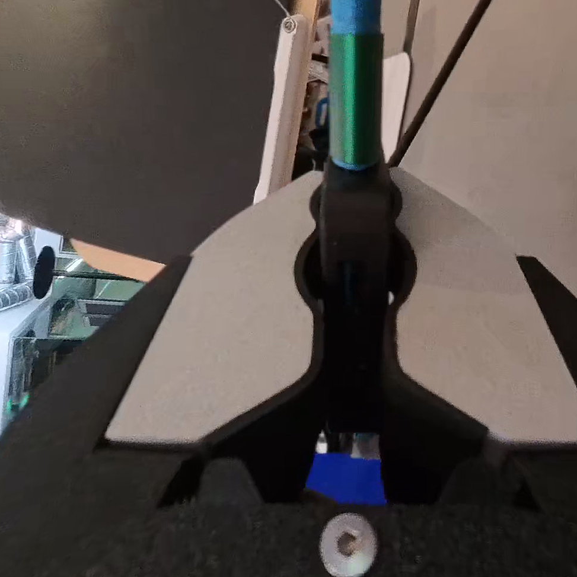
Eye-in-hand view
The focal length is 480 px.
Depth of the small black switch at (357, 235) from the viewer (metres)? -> Roughly 0.088 metres
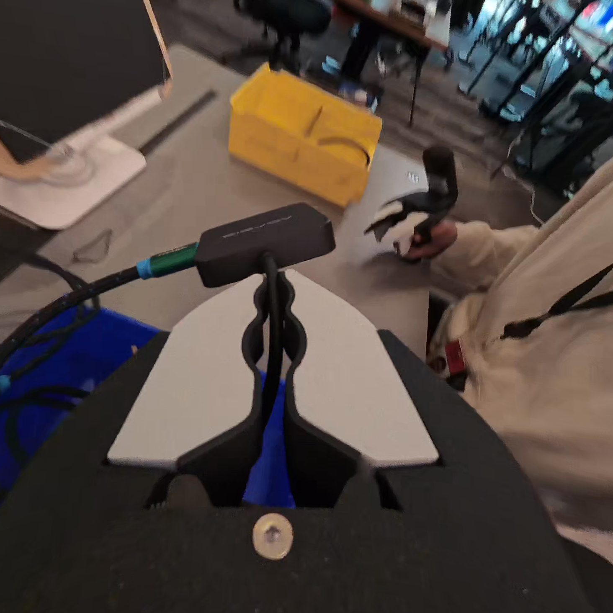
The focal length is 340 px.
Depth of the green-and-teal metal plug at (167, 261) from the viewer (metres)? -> Roughly 0.144 metres
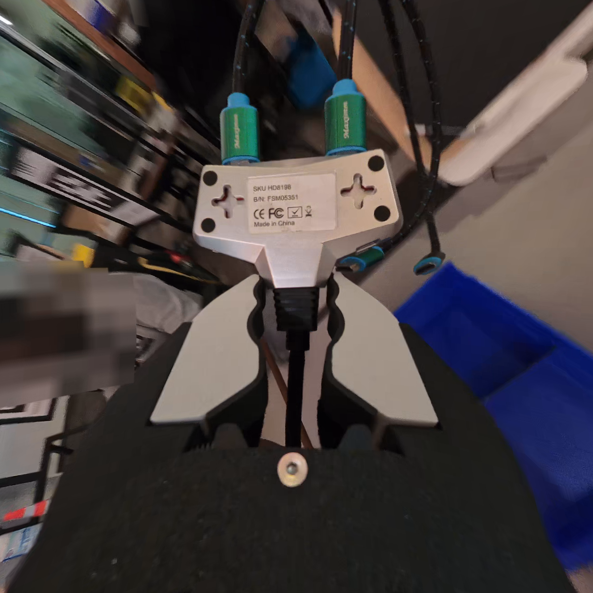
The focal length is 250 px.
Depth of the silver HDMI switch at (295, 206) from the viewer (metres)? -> Roughly 0.111 metres
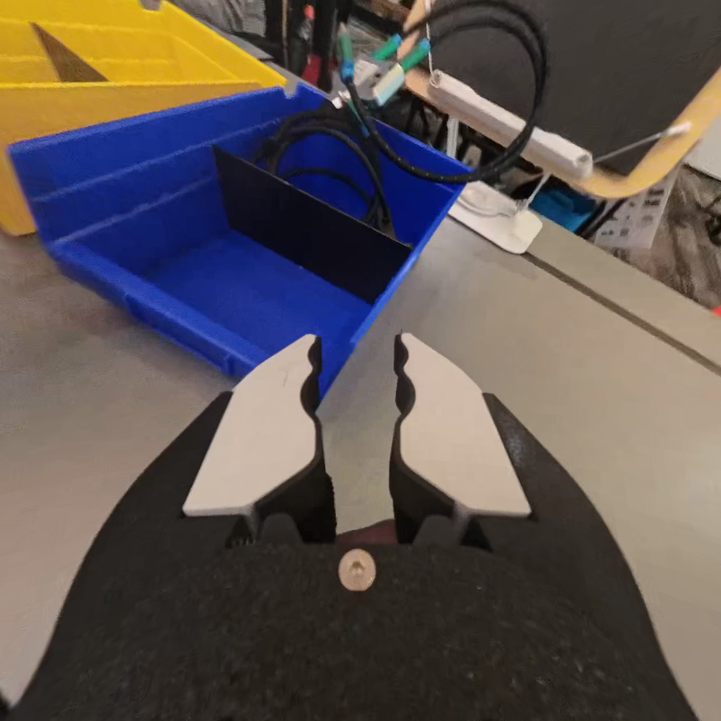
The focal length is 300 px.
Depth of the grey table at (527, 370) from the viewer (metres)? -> Roughly 0.312 metres
